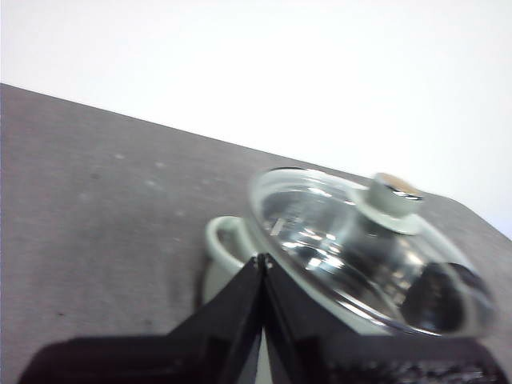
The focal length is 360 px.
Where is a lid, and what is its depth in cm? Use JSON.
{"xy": [385, 282], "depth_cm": 42.4}
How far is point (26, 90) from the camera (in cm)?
66.9
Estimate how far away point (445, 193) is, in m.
1.088
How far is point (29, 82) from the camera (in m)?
0.662
